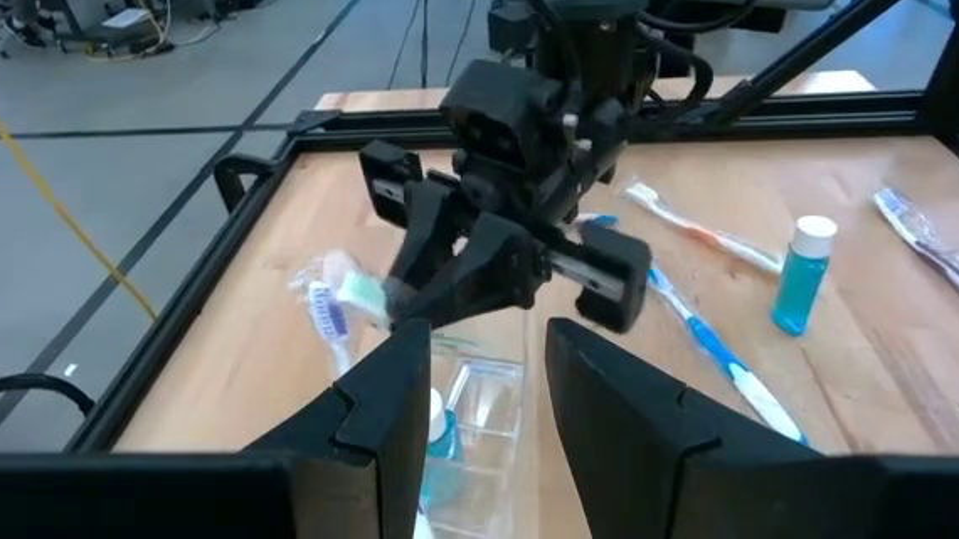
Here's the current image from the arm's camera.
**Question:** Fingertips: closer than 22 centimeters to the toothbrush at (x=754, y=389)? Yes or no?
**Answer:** No

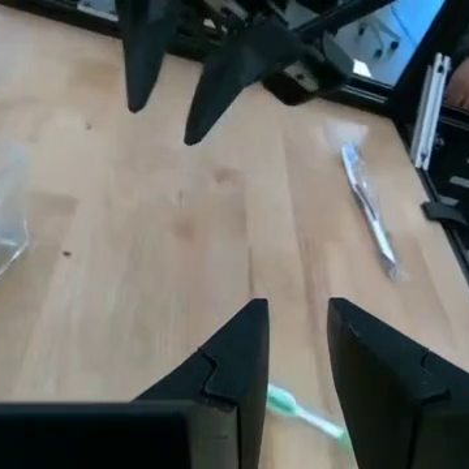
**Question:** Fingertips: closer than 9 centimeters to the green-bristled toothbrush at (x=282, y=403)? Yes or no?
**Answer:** No

